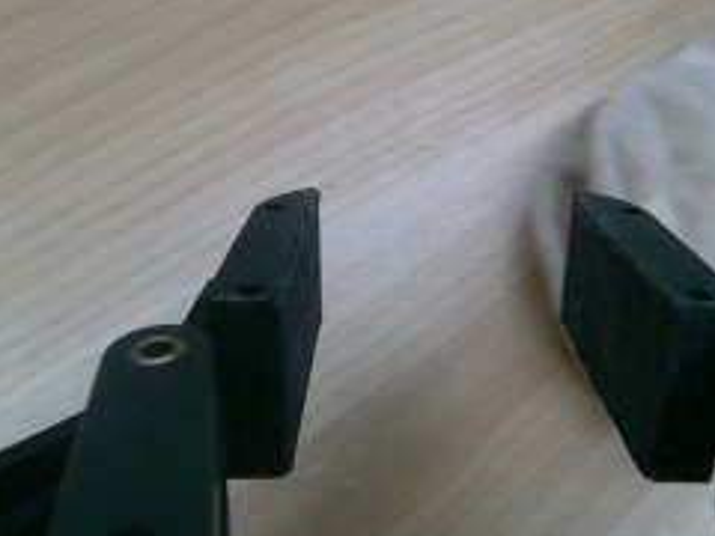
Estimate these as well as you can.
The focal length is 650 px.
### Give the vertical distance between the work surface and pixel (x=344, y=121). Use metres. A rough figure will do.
0.00 m

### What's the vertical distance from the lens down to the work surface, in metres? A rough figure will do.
0.14 m

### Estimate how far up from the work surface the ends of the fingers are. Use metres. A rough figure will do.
0.04 m

